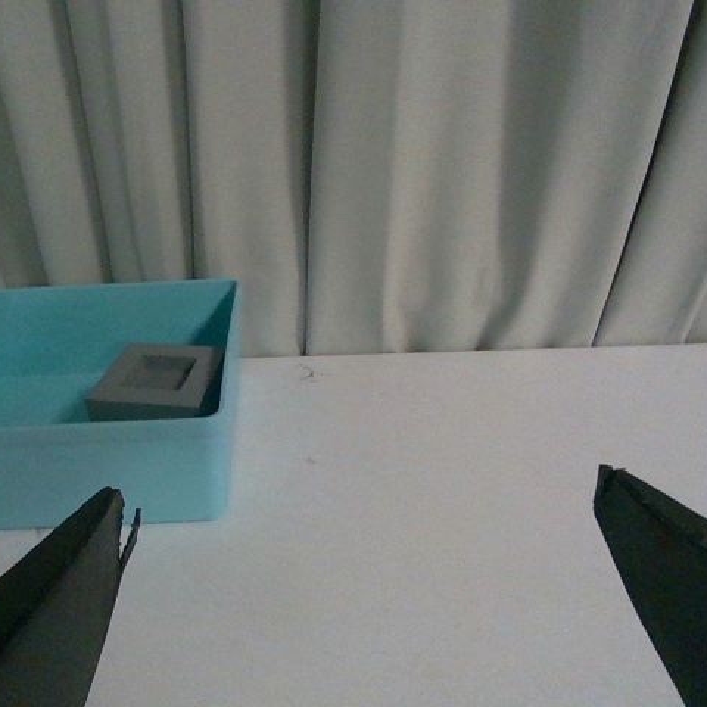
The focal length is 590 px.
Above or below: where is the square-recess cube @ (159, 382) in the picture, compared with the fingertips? above
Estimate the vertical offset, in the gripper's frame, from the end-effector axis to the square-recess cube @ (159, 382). 0.181 m down
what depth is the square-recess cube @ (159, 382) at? 0.471 m
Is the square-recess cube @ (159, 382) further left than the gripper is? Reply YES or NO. YES
